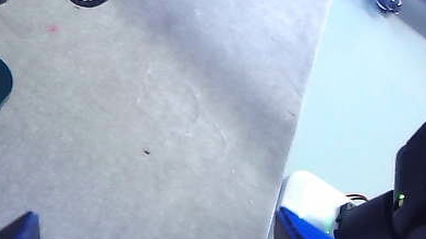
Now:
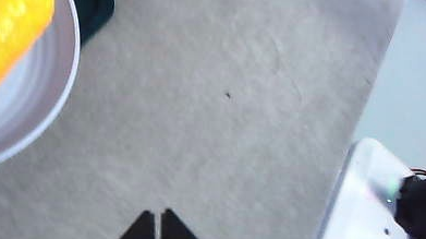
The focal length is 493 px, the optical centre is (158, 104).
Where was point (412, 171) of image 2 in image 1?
[348, 198]
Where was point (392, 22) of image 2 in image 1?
[311, 51]
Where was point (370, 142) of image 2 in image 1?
[302, 175]
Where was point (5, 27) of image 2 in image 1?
out of view
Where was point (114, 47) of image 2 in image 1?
[18, 123]
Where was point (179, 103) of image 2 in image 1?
[93, 169]
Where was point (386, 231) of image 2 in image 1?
out of view
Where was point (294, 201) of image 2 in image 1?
out of view
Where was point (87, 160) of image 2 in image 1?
out of view
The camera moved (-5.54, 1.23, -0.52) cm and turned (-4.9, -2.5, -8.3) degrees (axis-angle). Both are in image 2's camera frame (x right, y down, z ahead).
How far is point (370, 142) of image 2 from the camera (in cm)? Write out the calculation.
Match in image 1: (302, 175)
Lens distortion: small
Without the rotation = (302, 175) rotated by (4.9, 2.5, 8.3) degrees = (315, 155)
Shift in x = 315 - 370 = -55 px
Pixels from centre = 315 - 158 = 157 px
Depth = (focal length * move right - pixels from centre * move ahead) / shift = (493 * (-5.54) - 157 * (-0.52)) / (-55) = (-2731.22 - (-81.64)) / (-55) = -2649.58 / (-55) = 48.2 cm
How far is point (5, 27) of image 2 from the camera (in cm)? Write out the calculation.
Match in image 1: out of view, so can't triangulate
Depth ~ 29.3 cm
